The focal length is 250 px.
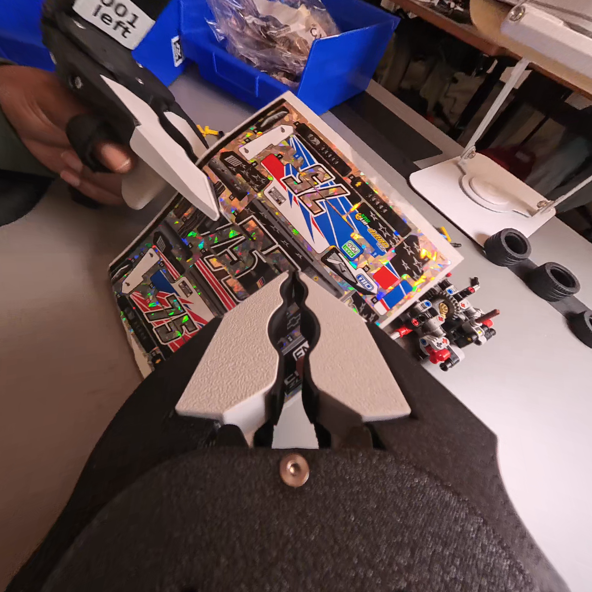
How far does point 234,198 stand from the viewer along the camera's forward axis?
16.3 cm

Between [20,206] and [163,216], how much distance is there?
0.145 meters

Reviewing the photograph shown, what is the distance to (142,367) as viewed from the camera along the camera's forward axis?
172mm

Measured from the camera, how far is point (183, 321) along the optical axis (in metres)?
0.171

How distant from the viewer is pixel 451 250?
151mm

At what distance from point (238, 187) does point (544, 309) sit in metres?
0.352

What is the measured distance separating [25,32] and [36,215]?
336mm

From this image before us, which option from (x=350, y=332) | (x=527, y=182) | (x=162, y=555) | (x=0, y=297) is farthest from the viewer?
(x=527, y=182)

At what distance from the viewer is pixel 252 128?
0.164 meters

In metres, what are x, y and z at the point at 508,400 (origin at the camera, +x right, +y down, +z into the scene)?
(0.184, 0.091, 0.215)

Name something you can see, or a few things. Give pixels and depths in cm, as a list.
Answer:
- holographic sticker sheet (320, 205): 15.6 cm
- half-built lego chassis (448, 317): 22.9 cm
- grey table (512, 400): 21.6 cm

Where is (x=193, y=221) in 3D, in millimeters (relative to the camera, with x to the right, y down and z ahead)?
(-71, -51, 171)

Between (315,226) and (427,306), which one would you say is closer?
(315,226)

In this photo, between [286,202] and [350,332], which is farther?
[286,202]

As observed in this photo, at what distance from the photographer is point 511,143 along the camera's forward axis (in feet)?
5.528

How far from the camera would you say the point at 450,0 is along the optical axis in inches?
53.61

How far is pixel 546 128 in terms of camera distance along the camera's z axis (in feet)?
5.516

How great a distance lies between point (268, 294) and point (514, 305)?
30.4 cm
